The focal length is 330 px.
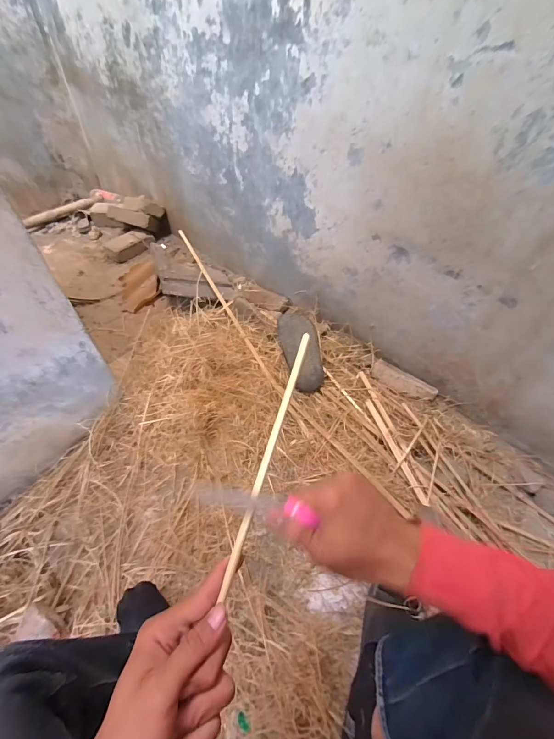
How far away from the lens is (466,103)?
63.9 cm

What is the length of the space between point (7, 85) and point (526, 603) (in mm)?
2125

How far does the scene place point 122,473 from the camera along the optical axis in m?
0.868

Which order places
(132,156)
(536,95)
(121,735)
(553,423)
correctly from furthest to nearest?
(132,156) > (553,423) > (536,95) > (121,735)

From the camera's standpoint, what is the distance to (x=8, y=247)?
55.8 cm

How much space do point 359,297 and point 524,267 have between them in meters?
0.440

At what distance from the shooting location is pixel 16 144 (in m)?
1.494

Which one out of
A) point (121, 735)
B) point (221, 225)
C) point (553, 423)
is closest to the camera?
point (121, 735)

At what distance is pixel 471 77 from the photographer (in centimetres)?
61.5

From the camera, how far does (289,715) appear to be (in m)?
0.562

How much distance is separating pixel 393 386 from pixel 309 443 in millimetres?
355

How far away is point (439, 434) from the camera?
0.943m

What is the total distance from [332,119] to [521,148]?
16.64 inches

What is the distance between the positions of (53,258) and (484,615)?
185.1cm

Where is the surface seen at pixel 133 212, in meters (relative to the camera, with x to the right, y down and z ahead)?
(-0.637, -0.695, 1.479)

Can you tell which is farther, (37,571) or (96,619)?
(37,571)

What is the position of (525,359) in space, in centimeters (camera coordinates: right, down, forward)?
(62.2, -2.3, 84.0)

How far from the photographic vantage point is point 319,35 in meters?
0.740

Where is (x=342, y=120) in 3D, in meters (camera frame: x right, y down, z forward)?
(0.156, -0.591, 0.802)

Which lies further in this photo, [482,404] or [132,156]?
[132,156]

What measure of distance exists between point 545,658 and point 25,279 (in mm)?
840

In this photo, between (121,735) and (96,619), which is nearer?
(121,735)

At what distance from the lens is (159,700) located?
214 mm
